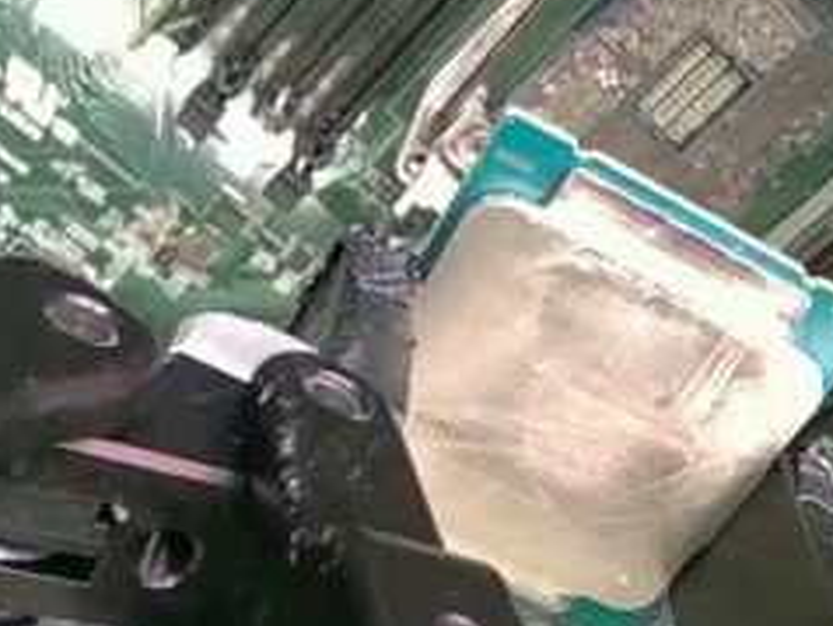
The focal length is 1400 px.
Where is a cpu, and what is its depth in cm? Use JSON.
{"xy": [610, 400], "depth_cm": 14.3}
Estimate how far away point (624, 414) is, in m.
0.143
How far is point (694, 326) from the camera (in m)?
0.137
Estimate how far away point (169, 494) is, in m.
0.104
